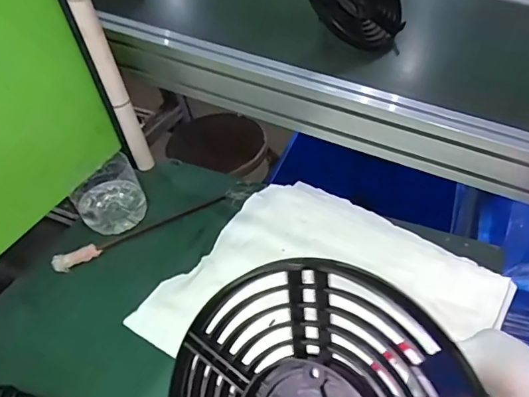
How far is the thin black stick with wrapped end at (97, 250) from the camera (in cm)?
64.8
